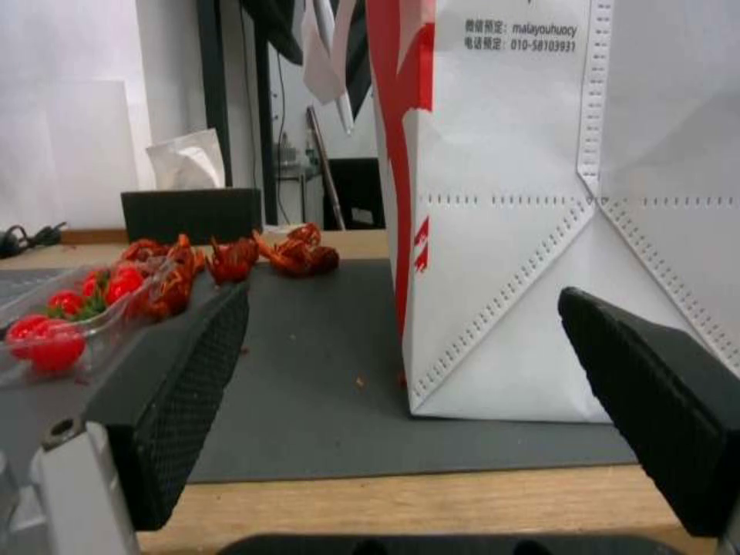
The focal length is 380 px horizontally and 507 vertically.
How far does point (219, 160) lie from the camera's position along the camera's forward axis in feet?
2.360

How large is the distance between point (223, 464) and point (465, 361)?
142 mm

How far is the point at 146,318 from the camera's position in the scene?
1.191 ft

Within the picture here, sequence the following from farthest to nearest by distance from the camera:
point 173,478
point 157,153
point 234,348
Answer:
point 157,153
point 234,348
point 173,478

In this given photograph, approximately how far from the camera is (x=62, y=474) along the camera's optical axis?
5.9 centimetres

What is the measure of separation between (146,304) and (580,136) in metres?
0.376

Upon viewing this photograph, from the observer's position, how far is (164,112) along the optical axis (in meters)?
0.819

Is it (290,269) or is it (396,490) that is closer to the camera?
(396,490)

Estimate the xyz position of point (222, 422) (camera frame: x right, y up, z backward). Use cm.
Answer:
(-9.4, -7.2, -23.6)

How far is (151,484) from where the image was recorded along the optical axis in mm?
70

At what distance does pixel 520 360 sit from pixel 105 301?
366 mm

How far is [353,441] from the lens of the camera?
215 mm

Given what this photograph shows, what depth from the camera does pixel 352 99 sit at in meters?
1.268

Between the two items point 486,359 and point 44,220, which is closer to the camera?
point 486,359

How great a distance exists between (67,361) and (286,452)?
19.4cm

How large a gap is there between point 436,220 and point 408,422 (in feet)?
0.310

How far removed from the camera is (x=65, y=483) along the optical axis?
0.058 meters

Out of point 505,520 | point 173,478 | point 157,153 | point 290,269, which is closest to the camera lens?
point 173,478

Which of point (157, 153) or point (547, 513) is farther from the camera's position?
point (157, 153)

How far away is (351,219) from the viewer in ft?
9.100

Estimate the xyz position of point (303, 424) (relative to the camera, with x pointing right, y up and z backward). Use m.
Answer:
(-0.042, -0.070, -0.231)

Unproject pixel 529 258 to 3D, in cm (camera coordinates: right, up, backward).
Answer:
(8.9, 0.6, -20.5)

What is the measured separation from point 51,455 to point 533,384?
0.215 metres
